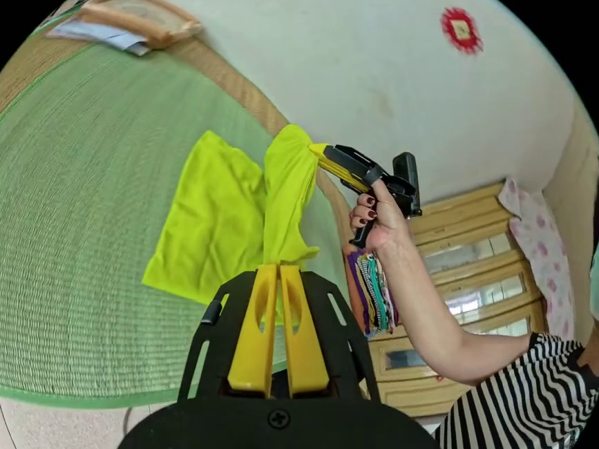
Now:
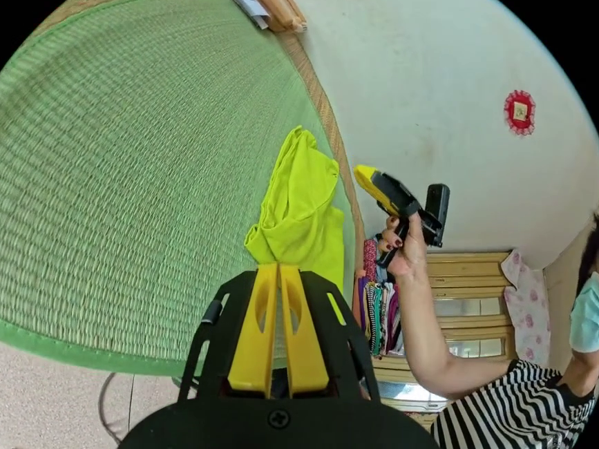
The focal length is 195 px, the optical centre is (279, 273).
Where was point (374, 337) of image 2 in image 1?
[378, 312]
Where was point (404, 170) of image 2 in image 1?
[365, 131]
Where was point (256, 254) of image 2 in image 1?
[162, 285]
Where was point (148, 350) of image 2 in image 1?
[81, 393]
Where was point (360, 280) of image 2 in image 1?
[349, 257]
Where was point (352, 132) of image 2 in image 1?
[295, 110]
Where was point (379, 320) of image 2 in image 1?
[380, 292]
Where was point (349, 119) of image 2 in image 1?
[286, 98]
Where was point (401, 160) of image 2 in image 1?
[357, 120]
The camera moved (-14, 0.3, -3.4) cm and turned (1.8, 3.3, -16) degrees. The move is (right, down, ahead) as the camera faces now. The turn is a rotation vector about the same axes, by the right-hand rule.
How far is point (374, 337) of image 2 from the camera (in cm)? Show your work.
In image 1: (378, 312)
Lens distortion: too large to triangulate
Depth by eye ≈ 95.8 cm
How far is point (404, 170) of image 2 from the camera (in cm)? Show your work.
In image 1: (365, 131)
Lens distortion: too large to triangulate
Depth by eye ≈ 99.4 cm
